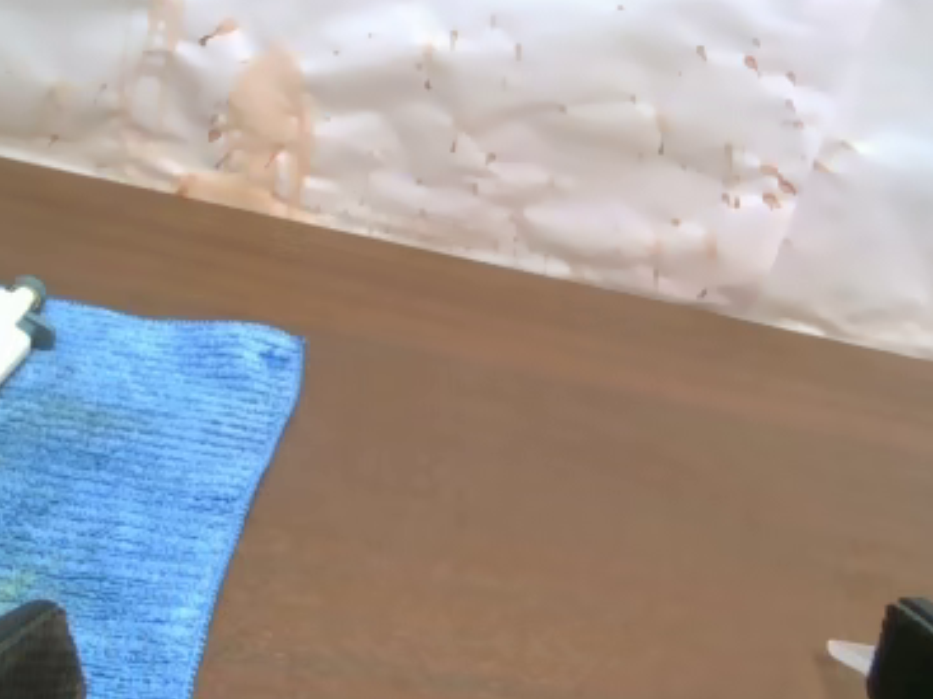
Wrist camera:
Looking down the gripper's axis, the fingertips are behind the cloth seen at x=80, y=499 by 18.0 cm.
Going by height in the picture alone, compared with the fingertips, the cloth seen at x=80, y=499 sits higher.
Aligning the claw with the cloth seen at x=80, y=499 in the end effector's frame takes 15.9 cm left and 12.2 cm down.
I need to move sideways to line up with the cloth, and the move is 15.9 cm left.
